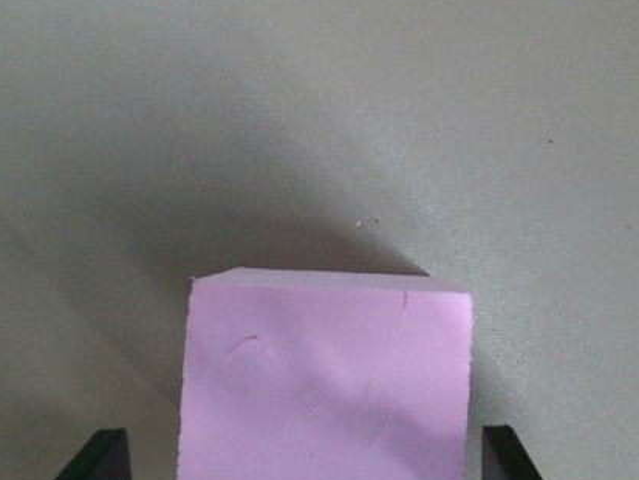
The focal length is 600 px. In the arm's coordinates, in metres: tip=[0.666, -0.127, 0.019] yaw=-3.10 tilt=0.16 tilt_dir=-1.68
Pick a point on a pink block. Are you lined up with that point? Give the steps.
Pink block: at (328, 380)
Where the gripper would land: (307, 437)
Offset right in the image ~ 0.006 m
Offset up in the image ~ 0.023 m
Image right, in the arm's axes = (cos(yaw), sin(yaw)) = (cos(-3.10), sin(-3.10)) = (-0.999, -0.042)
Image up, in the arm's axes = (-sin(yaw), cos(yaw)) = (0.042, -0.999)
Move = offset right * image right + offset up * image up = 0.006 * (-0.999, -0.042) + 0.023 * (0.042, -0.999) = (-0.005, -0.023) m
Goal = tip + move = (0.666, -0.127) + (-0.005, -0.023) = (0.661, -0.150) m
Distance to move = sqrt((-0.005)**2 + (-0.023)**2) = 0.024 m
Lined up (within 0.02 m)? 0.024 >= 0.02, so no
